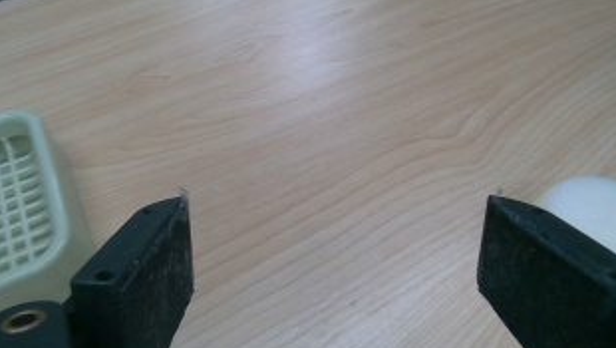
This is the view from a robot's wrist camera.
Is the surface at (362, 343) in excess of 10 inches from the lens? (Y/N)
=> N
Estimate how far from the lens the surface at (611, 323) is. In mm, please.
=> 66 millimeters
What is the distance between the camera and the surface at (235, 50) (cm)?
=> 34.7 centimeters
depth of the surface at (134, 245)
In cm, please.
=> 7.5 centimeters
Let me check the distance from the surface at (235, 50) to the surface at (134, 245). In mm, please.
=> 295 millimeters
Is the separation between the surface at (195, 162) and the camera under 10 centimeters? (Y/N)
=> N
